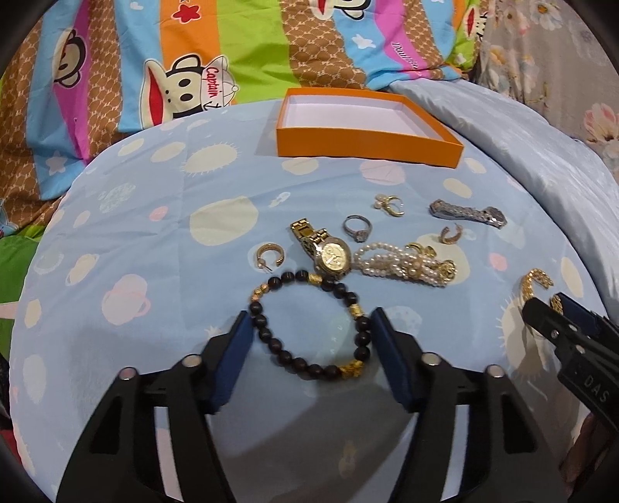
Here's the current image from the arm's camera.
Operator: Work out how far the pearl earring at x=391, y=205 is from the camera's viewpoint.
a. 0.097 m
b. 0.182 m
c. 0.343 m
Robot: b
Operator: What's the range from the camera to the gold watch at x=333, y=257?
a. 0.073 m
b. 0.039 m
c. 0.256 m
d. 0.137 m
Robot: d
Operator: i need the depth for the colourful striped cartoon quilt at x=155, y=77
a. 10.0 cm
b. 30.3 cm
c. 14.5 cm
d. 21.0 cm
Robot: b
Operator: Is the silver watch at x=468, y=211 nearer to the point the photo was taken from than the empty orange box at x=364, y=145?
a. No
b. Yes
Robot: b
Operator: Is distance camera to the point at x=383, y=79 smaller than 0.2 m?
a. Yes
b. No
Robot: b
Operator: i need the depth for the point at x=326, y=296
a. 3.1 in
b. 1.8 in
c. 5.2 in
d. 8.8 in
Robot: c
